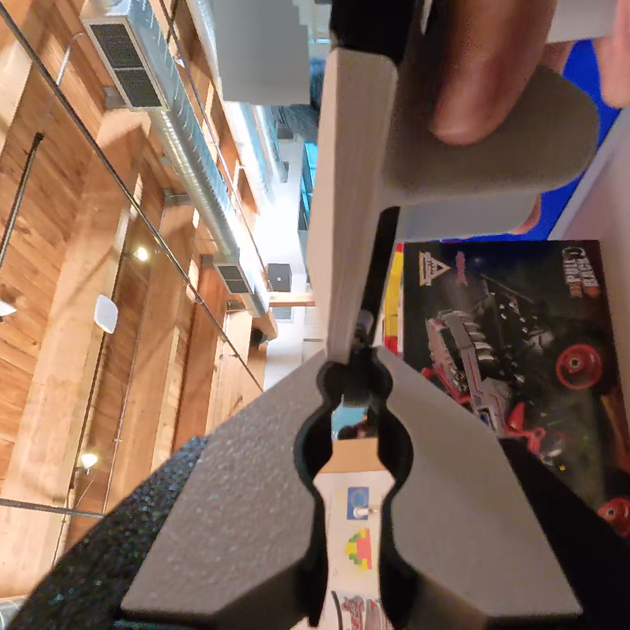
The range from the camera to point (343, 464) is 17 inches.
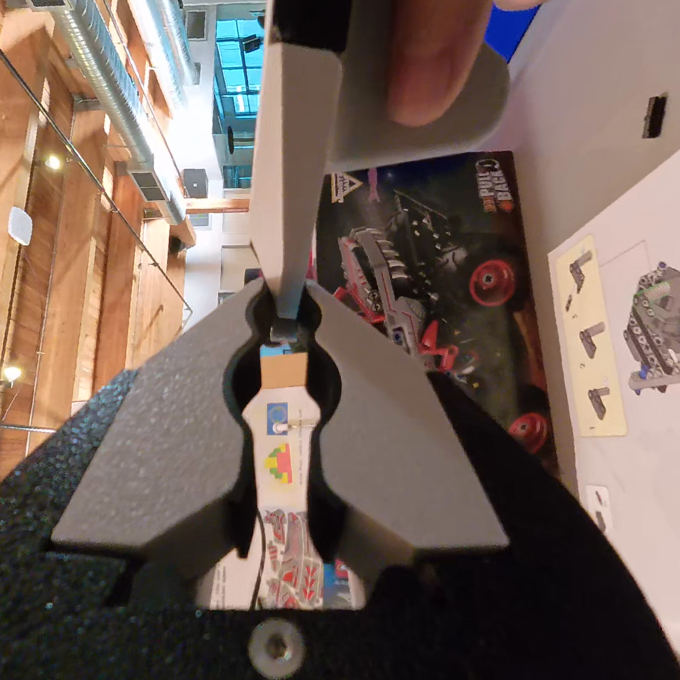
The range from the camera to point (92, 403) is 3 inches.
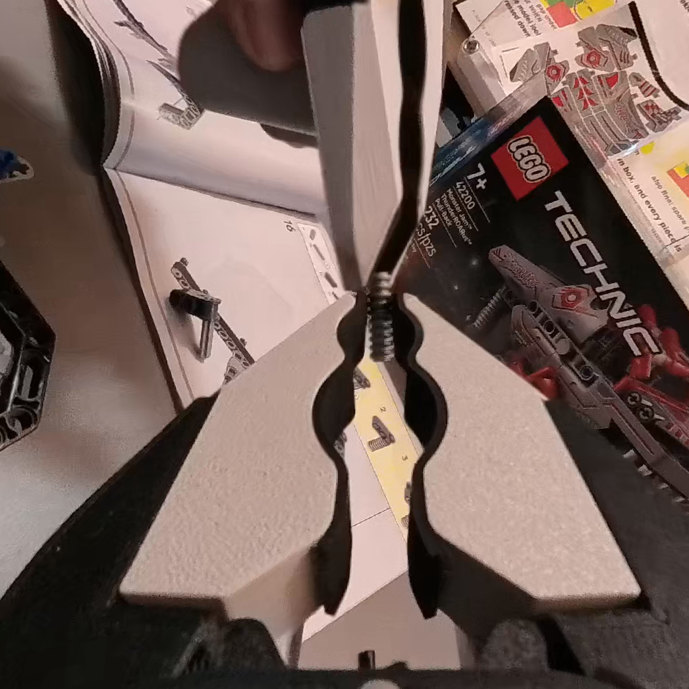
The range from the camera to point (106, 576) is 3 inches.
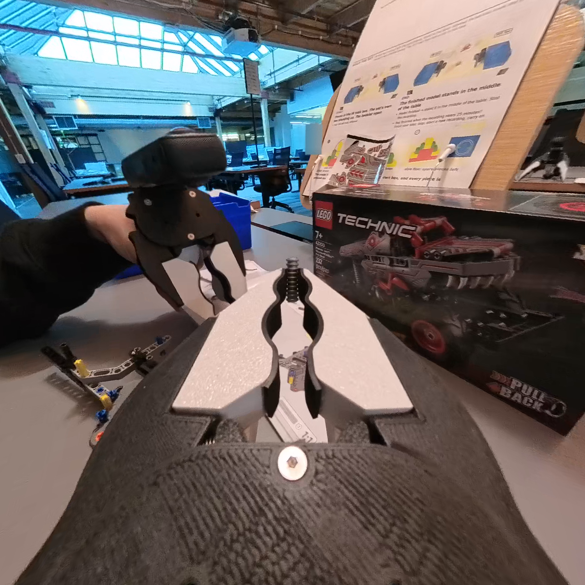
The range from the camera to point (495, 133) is 10 inches.
